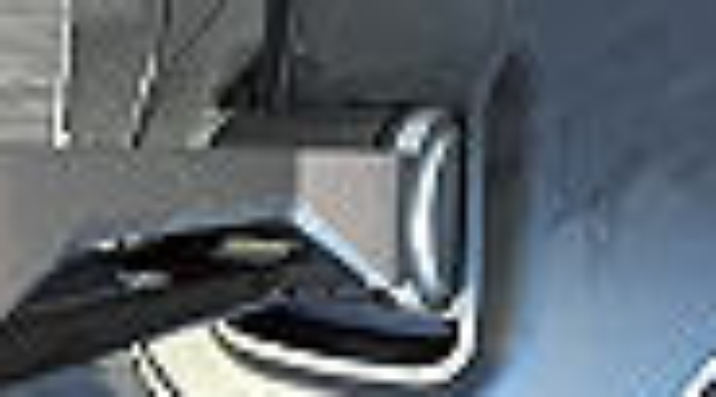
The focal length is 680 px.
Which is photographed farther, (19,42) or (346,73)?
(19,42)

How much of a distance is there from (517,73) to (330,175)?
0.179 m

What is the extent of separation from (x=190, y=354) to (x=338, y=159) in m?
0.274

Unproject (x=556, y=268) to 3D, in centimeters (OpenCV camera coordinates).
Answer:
(12.5, 4.4, 42.3)

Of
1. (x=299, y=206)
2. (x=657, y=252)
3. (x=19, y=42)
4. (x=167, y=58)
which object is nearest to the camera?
(x=299, y=206)

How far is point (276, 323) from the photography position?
53.3 cm

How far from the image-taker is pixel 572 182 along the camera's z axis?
425mm

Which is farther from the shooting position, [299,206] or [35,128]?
[35,128]

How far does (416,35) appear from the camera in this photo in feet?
1.696

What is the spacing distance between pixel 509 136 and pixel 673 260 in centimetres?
12.7

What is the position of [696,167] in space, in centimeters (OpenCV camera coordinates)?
(19.9, -1.8, 39.5)

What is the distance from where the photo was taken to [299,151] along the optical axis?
0.322 m

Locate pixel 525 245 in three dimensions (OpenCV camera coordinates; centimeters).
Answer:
(10.8, 3.0, 43.3)

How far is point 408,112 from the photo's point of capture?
0.411 meters

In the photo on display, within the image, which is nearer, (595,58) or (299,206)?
(299,206)

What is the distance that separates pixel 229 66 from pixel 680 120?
0.341 metres

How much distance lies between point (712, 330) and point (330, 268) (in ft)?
0.724

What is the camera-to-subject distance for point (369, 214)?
1.181ft

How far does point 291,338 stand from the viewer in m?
0.504

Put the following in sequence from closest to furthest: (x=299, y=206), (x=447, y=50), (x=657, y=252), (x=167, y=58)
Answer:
(x=299, y=206)
(x=657, y=252)
(x=447, y=50)
(x=167, y=58)

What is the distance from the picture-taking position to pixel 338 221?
13.48 inches

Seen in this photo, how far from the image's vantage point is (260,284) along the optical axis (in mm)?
328

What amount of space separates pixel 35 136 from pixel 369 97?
2.559 ft
